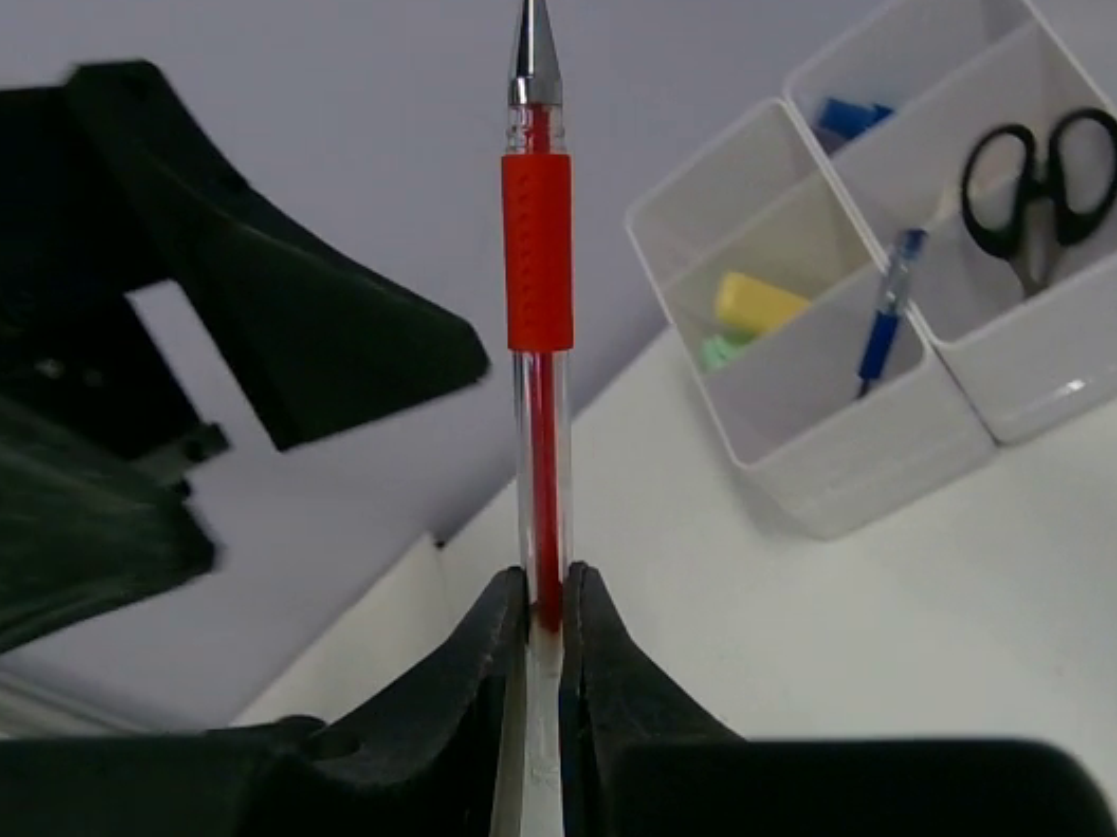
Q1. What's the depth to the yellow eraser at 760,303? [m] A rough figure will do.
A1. 0.37m

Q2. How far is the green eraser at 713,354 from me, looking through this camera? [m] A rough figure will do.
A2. 0.39m

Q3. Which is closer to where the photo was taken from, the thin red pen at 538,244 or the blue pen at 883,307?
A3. The thin red pen

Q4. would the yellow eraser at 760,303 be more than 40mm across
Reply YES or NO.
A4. NO

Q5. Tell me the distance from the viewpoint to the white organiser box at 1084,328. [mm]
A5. 316mm

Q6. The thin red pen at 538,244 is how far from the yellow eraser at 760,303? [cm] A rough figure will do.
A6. 27cm

